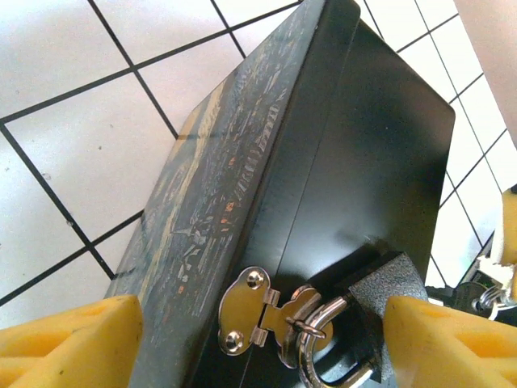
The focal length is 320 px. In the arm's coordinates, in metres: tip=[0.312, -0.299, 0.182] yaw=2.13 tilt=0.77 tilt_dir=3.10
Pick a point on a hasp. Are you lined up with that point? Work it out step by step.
Hasp: pixel (251, 319)
Where the gripper would land, going straight down: (261, 312)
Gap right in the picture: about -0.007 m
Gap up in the picture: about 0.000 m
Picture right, in the arm's axes = (cos(yaw), sin(yaw)) = (cos(2.13), sin(2.13)) = (-0.531, 0.848)
Picture up, in the arm's axes = (-sin(yaw), cos(yaw)) = (-0.848, -0.531)
Move = gap right * picture right + gap up * picture up = -0.007 * (-0.531, 0.848) + 0.000 * (-0.848, -0.531) = (0.004, -0.006) m
Goal = tip + move = (0.312, -0.299) + (0.004, -0.006) = (0.316, -0.305) m
Length of the move = sqrt(0.004^2 + (-0.006)^2) = 0.007 m
Lined up (within 0.02 m)? 0.007 < 0.02, so yes
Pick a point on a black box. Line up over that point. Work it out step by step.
Black box: pixel (363, 162)
Where the gripper would land, going straight down: (261, 312)
Gap right in the picture: about 0.037 m
Gap up in the picture: about 0.049 m
Picture right, in the arm's axes = (cos(yaw), sin(yaw)) = (cos(2.13), sin(2.13)) = (-0.531, 0.848)
Picture up, in the arm's axes = (-sin(yaw), cos(yaw)) = (-0.848, -0.531)
Move = gap right * picture right + gap up * picture up = 0.037 * (-0.531, 0.848) + 0.049 * (-0.848, -0.531) = (-0.061, 0.005) m
Goal = tip + move = (0.312, -0.299) + (-0.061, 0.005) = (0.251, -0.294) m
Length of the move = sqrt((-0.061)^2 + 0.005^2) = 0.061 m
Already lined up (within 0.02 m)? 0.061 >= 0.02, so no
